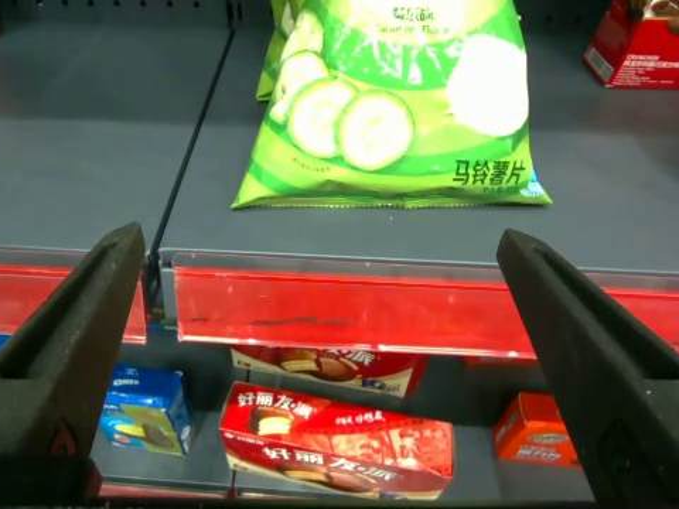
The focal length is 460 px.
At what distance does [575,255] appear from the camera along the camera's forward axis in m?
0.243

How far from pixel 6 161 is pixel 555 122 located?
1.152ft

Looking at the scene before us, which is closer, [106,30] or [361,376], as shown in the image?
[106,30]

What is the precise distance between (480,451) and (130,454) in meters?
0.413

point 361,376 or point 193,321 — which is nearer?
point 193,321

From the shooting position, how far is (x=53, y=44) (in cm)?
35.5

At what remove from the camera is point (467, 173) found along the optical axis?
232 millimetres

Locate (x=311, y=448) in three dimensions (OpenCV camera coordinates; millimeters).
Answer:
(-28, 190, 449)

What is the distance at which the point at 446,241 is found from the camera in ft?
0.786

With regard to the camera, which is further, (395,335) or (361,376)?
(361,376)

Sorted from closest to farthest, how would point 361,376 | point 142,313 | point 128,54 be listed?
point 142,313
point 128,54
point 361,376

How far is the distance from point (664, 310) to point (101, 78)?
1.247 ft

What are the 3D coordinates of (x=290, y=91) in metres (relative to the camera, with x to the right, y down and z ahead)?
(-0.024, -0.078, 0.218)

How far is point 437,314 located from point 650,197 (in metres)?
0.149

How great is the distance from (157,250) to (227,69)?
0.594ft

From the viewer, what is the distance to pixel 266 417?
18.17 inches

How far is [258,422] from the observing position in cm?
45.9

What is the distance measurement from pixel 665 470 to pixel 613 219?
0.220m

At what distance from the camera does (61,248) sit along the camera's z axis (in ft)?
0.712

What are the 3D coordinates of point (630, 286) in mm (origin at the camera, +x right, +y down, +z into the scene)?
(142, 16, 241)

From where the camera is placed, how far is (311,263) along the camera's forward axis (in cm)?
22.3

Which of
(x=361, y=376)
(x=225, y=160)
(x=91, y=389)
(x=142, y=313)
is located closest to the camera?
(x=91, y=389)

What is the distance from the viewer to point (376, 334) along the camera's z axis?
23.0cm
